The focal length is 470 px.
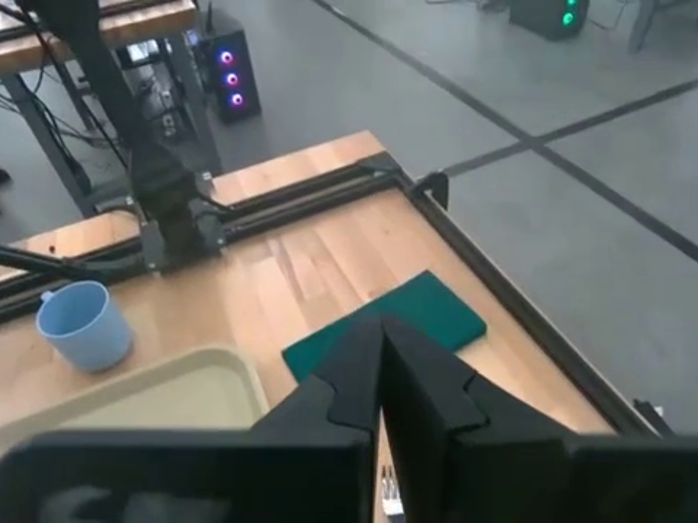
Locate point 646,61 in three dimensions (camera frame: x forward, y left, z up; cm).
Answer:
(282.0, -176.6, 118.9)

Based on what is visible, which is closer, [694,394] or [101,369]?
[101,369]

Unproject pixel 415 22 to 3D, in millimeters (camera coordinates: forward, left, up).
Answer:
(3594, -506, 1835)

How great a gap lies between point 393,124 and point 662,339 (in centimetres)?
164.9

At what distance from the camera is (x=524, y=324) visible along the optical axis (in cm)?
59.3

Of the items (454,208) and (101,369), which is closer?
(101,369)

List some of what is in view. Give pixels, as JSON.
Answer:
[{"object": "dark green napkin", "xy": [413, 318]}]

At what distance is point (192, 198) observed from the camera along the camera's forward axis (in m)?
0.678

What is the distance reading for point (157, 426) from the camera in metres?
0.538

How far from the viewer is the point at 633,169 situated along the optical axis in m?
2.141

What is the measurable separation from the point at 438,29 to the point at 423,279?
3332mm

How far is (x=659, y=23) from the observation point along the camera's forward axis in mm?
3138

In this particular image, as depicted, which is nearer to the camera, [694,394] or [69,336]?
[69,336]

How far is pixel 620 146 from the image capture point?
2.269 m

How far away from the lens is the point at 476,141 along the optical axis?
2410 millimetres

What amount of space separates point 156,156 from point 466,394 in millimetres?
653

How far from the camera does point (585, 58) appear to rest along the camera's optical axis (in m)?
2.915

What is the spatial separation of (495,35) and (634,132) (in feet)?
4.585
